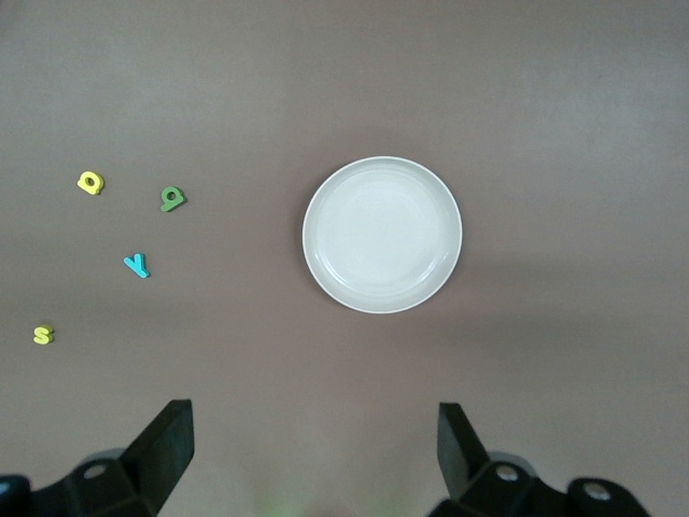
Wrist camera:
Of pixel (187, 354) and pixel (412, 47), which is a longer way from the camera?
pixel (187, 354)
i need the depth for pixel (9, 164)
51.5 cm
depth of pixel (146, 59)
48.9 cm
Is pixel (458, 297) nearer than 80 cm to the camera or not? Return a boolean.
true
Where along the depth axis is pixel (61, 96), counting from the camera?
49.7 cm
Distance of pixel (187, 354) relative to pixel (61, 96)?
36.0 cm
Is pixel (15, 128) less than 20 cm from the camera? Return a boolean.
false
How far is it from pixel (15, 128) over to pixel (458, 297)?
59.7 cm
